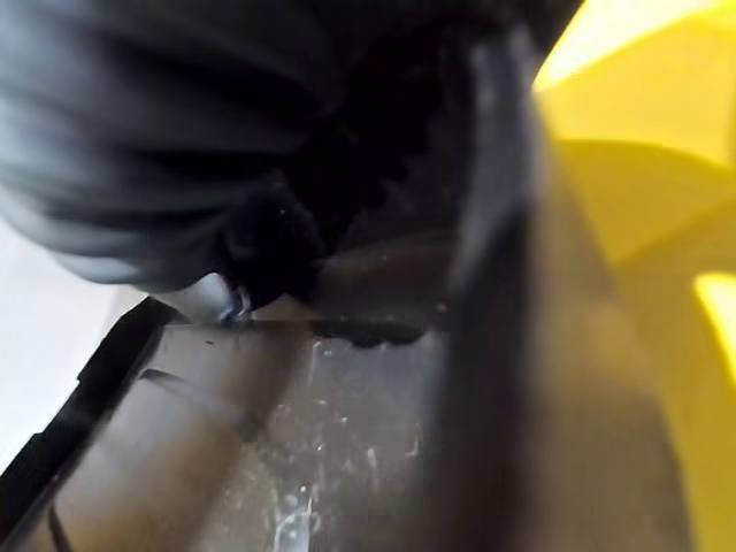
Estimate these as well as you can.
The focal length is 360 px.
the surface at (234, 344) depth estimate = 0.136 m
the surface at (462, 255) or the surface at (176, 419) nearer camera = the surface at (462, 255)
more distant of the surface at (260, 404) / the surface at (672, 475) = the surface at (260, 404)
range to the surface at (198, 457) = 0.119 m
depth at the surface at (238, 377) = 0.128 m
